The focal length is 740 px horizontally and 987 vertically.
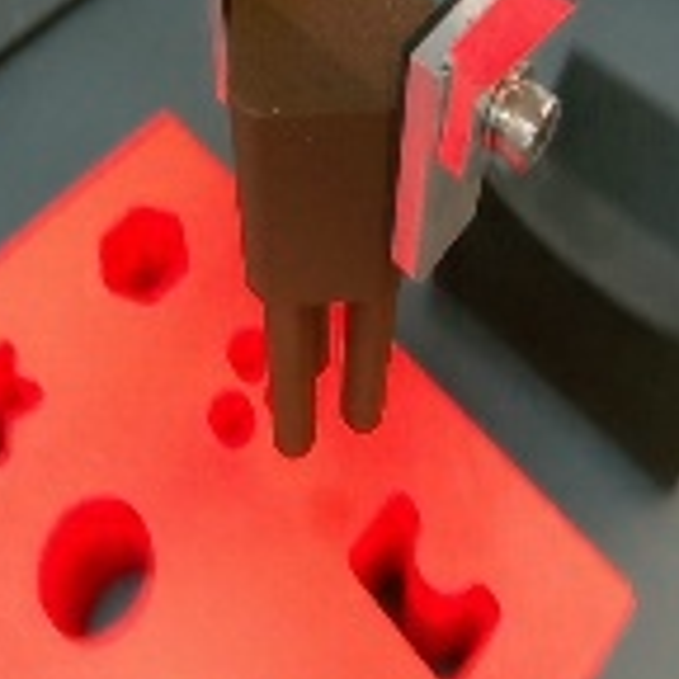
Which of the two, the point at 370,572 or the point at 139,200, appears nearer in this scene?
the point at 370,572

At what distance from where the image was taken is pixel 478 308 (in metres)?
0.325

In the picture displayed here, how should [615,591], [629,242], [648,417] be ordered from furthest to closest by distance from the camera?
[629,242], [648,417], [615,591]

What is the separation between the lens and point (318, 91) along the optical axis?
0.121 m

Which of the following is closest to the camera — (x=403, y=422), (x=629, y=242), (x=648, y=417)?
(x=403, y=422)

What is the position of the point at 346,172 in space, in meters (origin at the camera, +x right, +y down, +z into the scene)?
(0.001, -0.023, 0.132)

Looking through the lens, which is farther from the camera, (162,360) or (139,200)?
(139,200)

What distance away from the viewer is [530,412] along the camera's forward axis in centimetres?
31.0

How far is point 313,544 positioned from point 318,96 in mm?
136

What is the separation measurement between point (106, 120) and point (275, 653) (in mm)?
250

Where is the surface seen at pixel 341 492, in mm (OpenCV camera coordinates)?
(1, 37, 240)

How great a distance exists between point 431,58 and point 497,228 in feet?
0.610

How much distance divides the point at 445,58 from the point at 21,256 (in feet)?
0.727

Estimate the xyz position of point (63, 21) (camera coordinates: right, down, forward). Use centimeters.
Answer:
(-16.2, -14.0, 41.7)

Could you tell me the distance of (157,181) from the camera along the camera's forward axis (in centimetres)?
29.7

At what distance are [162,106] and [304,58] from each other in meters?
0.284

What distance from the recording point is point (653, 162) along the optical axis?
1.103 ft

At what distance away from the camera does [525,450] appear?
30.2 centimetres

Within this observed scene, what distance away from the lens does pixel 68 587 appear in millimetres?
248

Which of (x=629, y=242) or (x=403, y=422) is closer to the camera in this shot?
(x=403, y=422)

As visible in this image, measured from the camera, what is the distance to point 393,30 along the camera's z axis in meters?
0.126

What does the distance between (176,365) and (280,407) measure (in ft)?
0.263

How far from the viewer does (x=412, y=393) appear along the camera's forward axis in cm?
25.6
